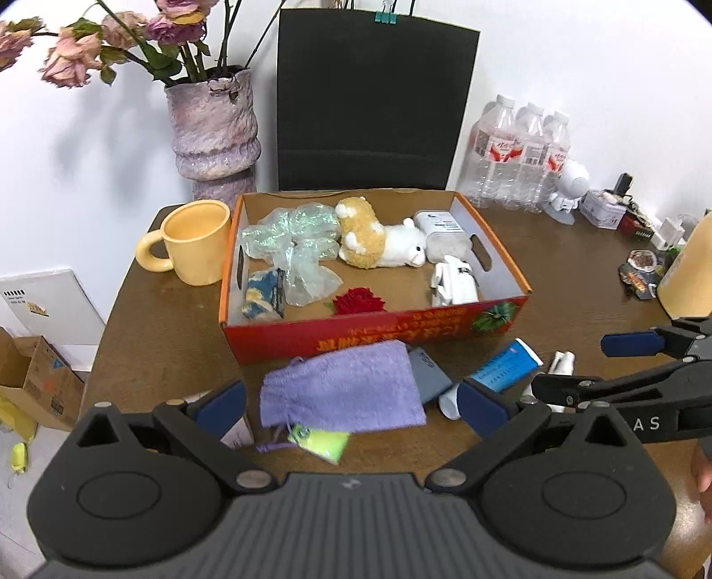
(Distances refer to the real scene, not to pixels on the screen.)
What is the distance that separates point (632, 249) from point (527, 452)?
32.47 inches

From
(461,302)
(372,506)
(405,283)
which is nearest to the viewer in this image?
(372,506)

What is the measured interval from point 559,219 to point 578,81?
12.14 inches

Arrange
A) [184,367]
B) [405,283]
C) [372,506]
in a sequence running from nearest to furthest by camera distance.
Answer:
[372,506] → [184,367] → [405,283]

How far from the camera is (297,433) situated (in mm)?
270

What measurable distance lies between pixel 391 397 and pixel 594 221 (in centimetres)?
69.8

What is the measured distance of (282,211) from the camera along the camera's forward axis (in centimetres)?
42.0

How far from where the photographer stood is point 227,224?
1.243ft

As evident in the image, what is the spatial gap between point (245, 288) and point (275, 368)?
0.11 meters

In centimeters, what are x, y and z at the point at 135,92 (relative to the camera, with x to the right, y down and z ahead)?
(-36.7, -35.0, 38.2)

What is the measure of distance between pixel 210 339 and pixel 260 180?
0.33m

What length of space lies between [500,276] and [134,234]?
2.276ft

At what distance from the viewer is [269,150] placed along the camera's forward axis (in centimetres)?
51.3

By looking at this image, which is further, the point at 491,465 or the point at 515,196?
the point at 515,196

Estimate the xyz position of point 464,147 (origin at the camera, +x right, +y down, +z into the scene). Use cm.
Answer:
(20.6, -28.9, 55.1)

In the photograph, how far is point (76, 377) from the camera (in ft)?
3.02

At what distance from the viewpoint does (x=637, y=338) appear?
18.2 centimetres

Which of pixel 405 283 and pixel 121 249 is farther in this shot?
pixel 121 249

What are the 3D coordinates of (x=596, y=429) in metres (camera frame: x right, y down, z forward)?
(0.071, 0.037, 0.073)

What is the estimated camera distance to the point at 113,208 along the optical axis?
20.94 inches

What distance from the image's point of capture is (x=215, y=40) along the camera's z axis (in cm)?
35.0

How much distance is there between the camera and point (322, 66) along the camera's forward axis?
331mm
